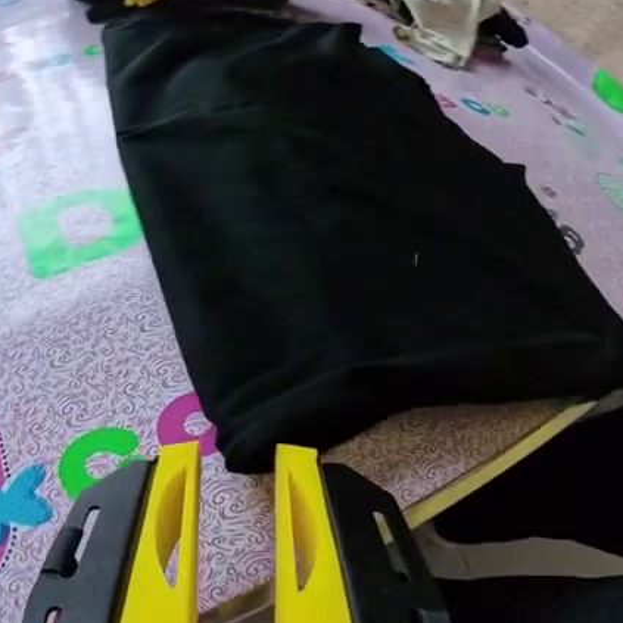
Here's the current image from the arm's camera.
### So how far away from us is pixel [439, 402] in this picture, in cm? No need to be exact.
23 cm.

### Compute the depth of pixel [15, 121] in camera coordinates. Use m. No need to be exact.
0.34 m.

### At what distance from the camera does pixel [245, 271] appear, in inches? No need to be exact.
10 in.

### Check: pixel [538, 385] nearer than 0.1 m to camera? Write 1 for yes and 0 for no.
0

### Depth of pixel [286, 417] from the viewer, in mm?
186 mm.

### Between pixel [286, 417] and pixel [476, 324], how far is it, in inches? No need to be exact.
6 in.

